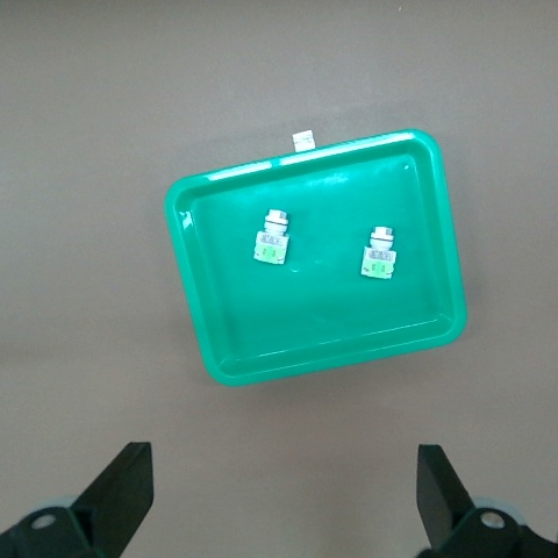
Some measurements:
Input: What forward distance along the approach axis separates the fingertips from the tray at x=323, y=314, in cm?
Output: Approximately 41.8 cm.
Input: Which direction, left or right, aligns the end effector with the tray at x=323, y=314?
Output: Confirmed: right.
